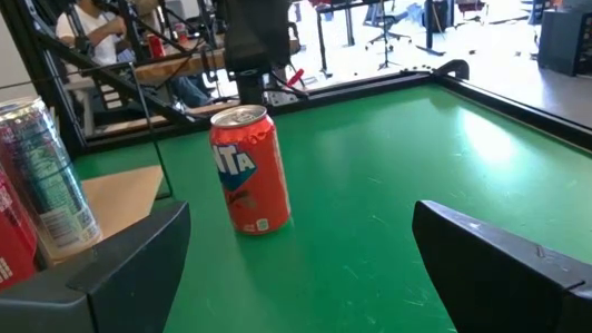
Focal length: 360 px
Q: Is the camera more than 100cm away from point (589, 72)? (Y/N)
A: Y
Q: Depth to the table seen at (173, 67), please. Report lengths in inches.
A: 57.3in
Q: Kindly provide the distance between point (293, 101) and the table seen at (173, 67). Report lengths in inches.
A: 37.3in
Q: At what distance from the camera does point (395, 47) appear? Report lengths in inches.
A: 147.5in
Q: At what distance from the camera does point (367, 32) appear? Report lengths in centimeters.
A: 378.4cm
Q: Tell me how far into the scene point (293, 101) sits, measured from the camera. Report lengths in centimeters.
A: 70.4cm
